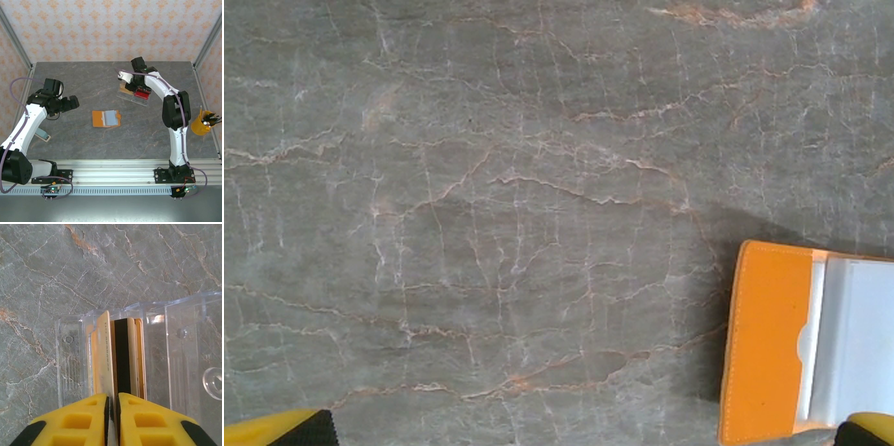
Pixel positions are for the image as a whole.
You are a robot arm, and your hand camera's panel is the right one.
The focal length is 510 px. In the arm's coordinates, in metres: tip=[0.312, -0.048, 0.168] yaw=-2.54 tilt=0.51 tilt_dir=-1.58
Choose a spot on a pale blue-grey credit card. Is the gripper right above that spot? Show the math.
Pale blue-grey credit card: pixel (869, 336)
Where the gripper would land: (486, 307)
Gap right in the picture ~ 0.214 m
Gap up in the picture ~ -0.026 m
Picture right, in the arm's axes = (cos(yaw), sin(yaw)) = (cos(-2.54), sin(-2.54)) = (-0.824, -0.566)
Picture up, in the arm's axes = (-sin(yaw), cos(yaw)) = (0.566, -0.824)
Move = gap right * picture right + gap up * picture up = 0.214 * (-0.824, -0.566) + (-0.026) * (0.566, -0.824) = (-0.191, -0.100) m
New position = tip + move = (0.312, -0.048) + (-0.191, -0.100) = (0.121, -0.148) m
Length of the move = sqrt((-0.191)**2 + (-0.100)**2) = 0.216 m
Lined up (within 0.02 m)? 0.216 >= 0.02, so no
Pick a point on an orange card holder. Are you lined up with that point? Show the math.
Orange card holder: pixel (769, 342)
Where the gripper would land: (486, 307)
Gap right in the picture ~ 0.142 m
Gap up in the picture ~ -0.022 m
Picture right, in the arm's axes = (cos(yaw), sin(yaw)) = (cos(-2.54), sin(-2.54)) = (-0.824, -0.566)
Picture up, in the arm's axes = (-sin(yaw), cos(yaw)) = (0.566, -0.824)
Move = gap right * picture right + gap up * picture up = 0.142 * (-0.824, -0.566) + (-0.022) * (0.566, -0.824) = (-0.129, -0.062) m
New position = tip + move = (0.312, -0.048) + (-0.129, -0.062) = (0.183, -0.110) m
Length of the move = sqrt((-0.129)**2 + (-0.062)**2) = 0.143 m
Lined up (within 0.02 m)? 0.143 >= 0.02, so no
